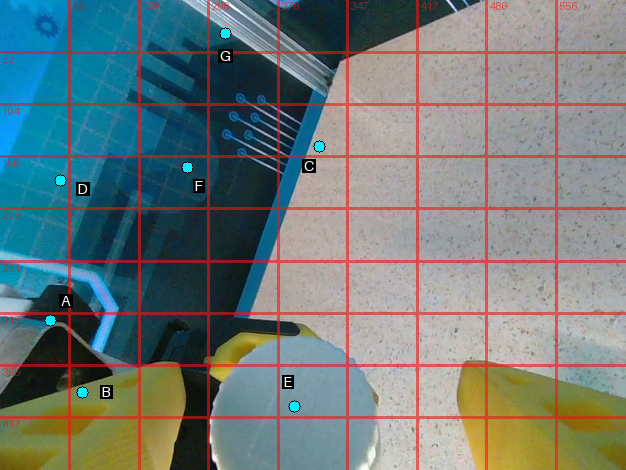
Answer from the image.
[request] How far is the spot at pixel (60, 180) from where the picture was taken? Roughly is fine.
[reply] About 57 centimeters.
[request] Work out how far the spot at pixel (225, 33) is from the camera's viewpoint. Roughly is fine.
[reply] About 68 centimeters.
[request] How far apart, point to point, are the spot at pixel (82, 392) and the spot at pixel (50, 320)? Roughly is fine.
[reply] About 6 centimeters.
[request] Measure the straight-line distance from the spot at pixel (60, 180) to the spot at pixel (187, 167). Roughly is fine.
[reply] About 19 centimeters.
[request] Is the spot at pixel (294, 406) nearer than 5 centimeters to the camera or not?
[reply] No.
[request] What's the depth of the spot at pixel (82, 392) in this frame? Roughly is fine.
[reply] About 7 centimeters.
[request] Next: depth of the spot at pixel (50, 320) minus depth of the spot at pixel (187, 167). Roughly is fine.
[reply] About -54 centimeters.
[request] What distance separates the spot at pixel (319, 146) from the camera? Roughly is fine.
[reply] About 68 centimeters.
